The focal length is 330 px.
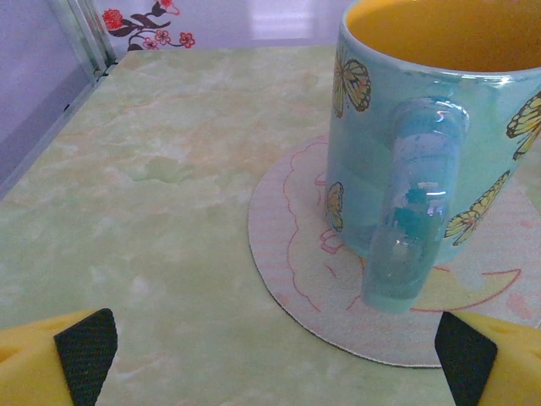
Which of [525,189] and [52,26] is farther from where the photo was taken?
[52,26]

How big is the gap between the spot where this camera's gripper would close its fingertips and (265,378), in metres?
0.077

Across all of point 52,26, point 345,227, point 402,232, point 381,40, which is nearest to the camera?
point 402,232

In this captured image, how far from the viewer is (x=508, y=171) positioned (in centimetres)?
12.7

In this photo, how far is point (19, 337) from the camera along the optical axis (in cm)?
7.3

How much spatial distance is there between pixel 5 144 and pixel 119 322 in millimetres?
262

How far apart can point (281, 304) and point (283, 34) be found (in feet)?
1.144

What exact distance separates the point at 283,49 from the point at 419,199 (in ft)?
1.111

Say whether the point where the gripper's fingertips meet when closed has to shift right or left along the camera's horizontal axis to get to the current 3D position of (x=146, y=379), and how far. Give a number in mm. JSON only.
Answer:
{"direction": "left", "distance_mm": 60}

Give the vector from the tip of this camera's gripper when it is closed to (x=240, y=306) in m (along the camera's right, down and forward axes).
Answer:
(-0.017, 0.026, 0.082)

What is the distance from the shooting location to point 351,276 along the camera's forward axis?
183 mm

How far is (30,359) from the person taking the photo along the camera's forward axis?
67 millimetres

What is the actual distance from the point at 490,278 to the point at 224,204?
162 mm

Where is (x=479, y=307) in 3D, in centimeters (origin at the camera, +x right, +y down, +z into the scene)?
(10.5, 5.3, 16.5)

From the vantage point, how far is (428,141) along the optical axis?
97 mm

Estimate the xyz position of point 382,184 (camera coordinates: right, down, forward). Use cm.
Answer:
(4.6, -0.7, 13.6)

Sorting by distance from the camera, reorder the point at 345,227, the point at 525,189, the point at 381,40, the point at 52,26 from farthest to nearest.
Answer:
the point at 52,26 > the point at 525,189 > the point at 345,227 > the point at 381,40

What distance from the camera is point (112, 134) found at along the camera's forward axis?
290 millimetres

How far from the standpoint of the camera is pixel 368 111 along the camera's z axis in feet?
0.397

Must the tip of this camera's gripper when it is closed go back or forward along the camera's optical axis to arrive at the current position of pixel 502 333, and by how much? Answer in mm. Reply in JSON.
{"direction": "back", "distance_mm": 21}

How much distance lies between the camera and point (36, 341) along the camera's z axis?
0.071m

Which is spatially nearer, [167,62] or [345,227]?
[345,227]

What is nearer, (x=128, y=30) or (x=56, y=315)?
(x=56, y=315)

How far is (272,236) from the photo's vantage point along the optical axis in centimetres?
20.4

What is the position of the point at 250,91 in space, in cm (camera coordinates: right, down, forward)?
(-1.9, -10.8, 32.2)

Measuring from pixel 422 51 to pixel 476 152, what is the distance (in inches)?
2.92

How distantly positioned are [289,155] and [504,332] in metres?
0.194
